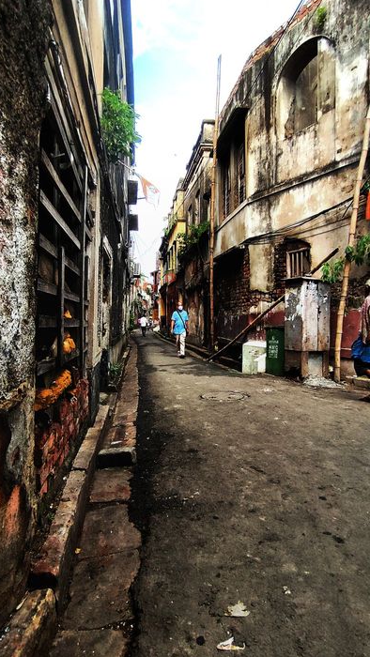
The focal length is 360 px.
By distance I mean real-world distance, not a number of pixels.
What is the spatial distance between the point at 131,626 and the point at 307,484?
1.69 metres

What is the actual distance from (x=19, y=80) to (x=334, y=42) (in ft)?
29.8

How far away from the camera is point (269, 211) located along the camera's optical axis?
9386 mm

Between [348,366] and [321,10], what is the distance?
8047 millimetres

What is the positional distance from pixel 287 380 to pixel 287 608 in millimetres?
5936

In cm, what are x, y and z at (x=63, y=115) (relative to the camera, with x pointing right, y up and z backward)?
(-87, 152, -243)

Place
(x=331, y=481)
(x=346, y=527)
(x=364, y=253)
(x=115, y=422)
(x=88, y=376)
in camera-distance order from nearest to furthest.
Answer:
(x=346, y=527) < (x=331, y=481) < (x=88, y=376) < (x=115, y=422) < (x=364, y=253)

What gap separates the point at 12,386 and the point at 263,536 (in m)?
1.77

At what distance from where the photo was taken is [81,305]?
3.42 meters

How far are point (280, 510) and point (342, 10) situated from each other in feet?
32.5

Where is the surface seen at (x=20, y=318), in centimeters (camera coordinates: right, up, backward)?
(-71, 4, -151)

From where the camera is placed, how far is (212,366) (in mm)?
10126

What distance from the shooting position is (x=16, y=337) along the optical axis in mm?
1473

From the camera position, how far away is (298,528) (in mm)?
2346

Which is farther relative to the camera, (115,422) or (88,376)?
(115,422)

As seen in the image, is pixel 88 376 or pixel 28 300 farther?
pixel 88 376

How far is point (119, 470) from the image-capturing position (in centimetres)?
335

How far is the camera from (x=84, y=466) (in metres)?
2.88

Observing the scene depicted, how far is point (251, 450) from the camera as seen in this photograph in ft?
11.8

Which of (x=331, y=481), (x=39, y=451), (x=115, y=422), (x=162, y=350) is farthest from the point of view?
(x=162, y=350)

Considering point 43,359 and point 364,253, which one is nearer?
point 43,359

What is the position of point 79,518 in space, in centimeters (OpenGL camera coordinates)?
(-69, -122, -238)

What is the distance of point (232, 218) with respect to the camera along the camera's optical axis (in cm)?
1133
